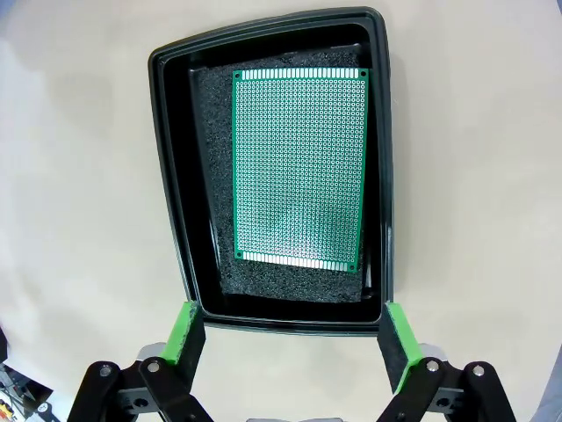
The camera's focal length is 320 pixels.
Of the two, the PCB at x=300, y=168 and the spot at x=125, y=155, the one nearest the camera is the PCB at x=300, y=168.
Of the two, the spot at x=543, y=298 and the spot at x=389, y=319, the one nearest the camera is the spot at x=389, y=319.
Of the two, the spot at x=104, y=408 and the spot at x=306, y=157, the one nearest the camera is the spot at x=104, y=408.
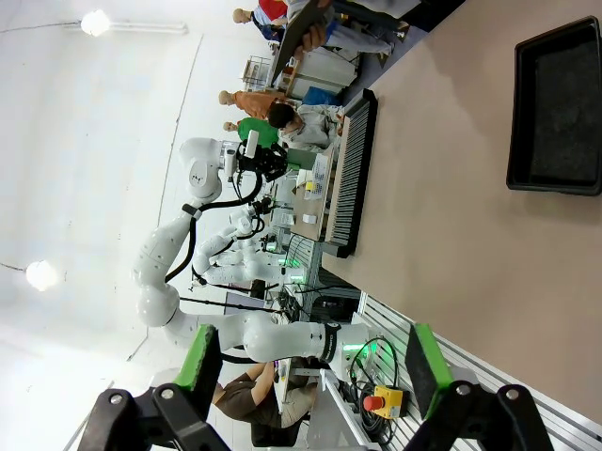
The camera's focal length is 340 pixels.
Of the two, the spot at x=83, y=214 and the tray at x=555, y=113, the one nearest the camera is the tray at x=555, y=113.
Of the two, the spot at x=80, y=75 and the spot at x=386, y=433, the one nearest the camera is the spot at x=386, y=433.
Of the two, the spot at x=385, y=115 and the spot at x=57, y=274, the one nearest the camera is the spot at x=385, y=115.
